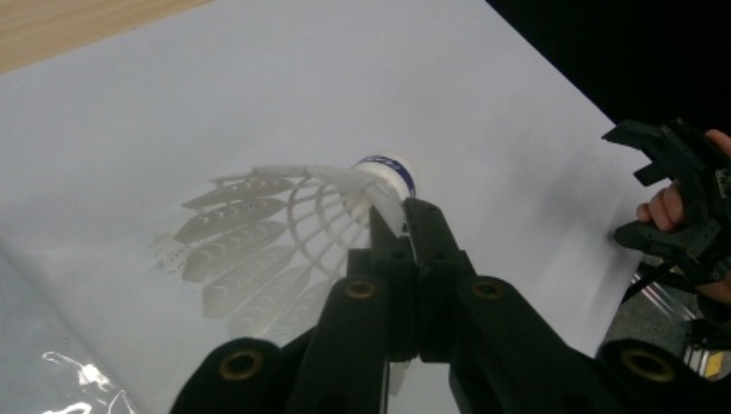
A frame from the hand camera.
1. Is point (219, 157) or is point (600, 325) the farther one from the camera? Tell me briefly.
It's point (600, 325).
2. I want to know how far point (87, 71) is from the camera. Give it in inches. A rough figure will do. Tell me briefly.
Somewhere near 12 inches.
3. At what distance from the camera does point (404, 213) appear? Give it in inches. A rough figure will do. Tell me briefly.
Depth: 5 inches.
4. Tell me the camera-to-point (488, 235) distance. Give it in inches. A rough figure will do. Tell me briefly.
14 inches or so.
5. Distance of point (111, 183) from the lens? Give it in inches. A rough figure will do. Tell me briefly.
11 inches, roughly.
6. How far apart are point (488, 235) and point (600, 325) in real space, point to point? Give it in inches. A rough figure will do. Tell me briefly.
Around 6 inches.
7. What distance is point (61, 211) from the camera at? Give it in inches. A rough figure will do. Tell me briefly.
Around 10 inches.
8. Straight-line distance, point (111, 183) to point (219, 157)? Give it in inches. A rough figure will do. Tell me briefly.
roughly 3 inches
